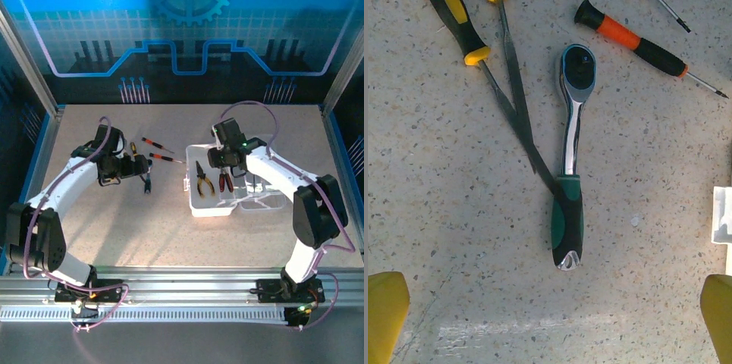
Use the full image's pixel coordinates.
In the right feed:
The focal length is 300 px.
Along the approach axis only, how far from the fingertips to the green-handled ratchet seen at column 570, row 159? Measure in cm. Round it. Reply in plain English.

Only counting the approach direction, the green-handled ratchet seen at column 570, row 159 is forward of the fingertip plane by 12 cm.

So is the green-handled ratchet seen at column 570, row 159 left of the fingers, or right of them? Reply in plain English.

With the gripper as reference, the green-handled ratchet seen at column 570, row 159 sits to the right.

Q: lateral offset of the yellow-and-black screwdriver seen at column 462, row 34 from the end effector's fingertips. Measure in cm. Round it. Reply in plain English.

The TCP must translate sideways to align with the yellow-and-black screwdriver seen at column 462, row 34, by 6 cm to the left.

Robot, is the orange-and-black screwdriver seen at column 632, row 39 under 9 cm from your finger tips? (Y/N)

N

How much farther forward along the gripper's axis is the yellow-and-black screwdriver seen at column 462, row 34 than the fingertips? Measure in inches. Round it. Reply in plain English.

Depth-wise, along the approach, the yellow-and-black screwdriver seen at column 462, row 34 lies in front of the fingers by 5 in.

